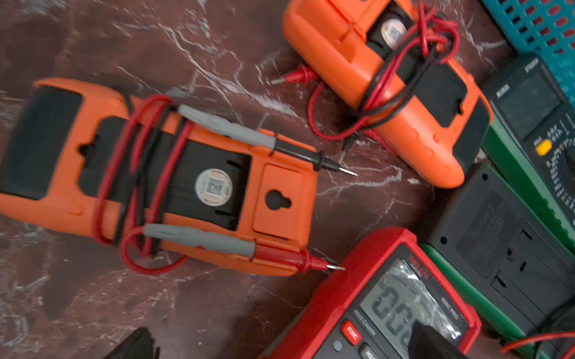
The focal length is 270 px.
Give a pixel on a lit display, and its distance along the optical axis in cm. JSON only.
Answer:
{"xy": [390, 305], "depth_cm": 15.6}

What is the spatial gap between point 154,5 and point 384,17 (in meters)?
0.166

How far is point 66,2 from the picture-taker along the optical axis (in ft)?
0.614

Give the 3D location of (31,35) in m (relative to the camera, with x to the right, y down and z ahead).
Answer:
(-0.172, -0.091, 0.179)

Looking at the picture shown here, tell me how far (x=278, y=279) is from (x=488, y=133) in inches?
8.31

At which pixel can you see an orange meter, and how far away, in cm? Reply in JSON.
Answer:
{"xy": [153, 180], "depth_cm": 14.2}

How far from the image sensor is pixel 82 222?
0.132 m

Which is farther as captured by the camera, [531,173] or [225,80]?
[531,173]

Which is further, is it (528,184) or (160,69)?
(528,184)

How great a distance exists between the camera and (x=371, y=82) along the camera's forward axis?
17.4 centimetres

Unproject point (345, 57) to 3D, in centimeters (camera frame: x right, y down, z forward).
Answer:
(3.6, -7.2, 17.0)

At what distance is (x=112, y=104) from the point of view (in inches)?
5.67

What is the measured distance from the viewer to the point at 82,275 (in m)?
0.166

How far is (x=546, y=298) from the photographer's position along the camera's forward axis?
0.200 meters

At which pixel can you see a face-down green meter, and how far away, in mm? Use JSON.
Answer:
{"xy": [500, 246], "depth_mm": 201}

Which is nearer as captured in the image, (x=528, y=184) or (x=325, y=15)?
(x=325, y=15)

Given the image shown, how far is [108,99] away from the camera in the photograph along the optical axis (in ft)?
0.473

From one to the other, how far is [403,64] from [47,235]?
0.823 feet

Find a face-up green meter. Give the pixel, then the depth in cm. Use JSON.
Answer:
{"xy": [555, 147], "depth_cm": 23.2}

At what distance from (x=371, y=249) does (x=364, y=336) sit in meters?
0.046

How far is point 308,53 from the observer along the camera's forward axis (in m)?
0.178
